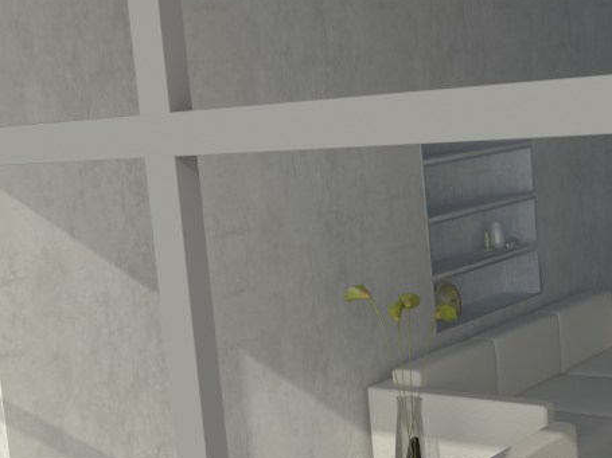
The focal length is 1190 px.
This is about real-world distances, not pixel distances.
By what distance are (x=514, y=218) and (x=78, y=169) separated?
2815mm

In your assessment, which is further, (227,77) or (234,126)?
(227,77)

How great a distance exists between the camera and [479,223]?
230 inches

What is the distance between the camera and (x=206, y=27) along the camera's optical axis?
4100mm

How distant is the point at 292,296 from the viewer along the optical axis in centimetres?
445

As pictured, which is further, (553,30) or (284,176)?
(553,30)

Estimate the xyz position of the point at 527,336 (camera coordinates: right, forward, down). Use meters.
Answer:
(0.99, 5.29, 0.48)

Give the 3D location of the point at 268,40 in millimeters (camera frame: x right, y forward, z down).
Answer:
(-136, 4339, -686)

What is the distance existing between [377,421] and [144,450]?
117cm

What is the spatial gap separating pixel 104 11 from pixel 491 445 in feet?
6.85

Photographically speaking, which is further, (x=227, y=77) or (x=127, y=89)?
(x=227, y=77)

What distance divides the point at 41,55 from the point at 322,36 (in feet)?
4.37

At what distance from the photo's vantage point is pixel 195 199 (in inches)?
53.7

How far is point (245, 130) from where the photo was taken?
126 centimetres

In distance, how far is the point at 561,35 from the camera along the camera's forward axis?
6.02 meters

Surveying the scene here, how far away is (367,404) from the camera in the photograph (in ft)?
15.7

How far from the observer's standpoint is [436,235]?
18.2 feet

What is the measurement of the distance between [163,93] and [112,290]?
8.26 feet

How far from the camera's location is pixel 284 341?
4.41 m

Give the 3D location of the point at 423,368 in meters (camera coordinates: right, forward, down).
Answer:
(0.46, 4.71, 0.55)

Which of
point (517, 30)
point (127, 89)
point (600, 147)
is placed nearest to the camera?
point (127, 89)

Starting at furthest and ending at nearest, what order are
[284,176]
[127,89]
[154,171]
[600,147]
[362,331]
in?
[600,147] → [362,331] → [284,176] → [127,89] → [154,171]

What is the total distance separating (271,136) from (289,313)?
322cm
